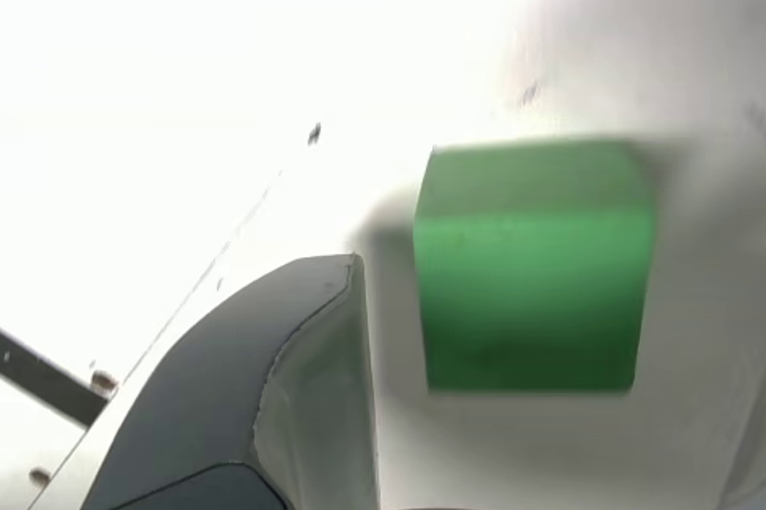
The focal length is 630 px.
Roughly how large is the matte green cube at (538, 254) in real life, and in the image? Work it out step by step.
Actual size ≈ 5.5 cm
Edges: (538, 141), (538, 394)
Apparent size = 394 - 141 = 253 px
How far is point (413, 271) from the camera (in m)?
0.162
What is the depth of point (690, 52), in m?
0.124
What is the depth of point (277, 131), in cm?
14.8
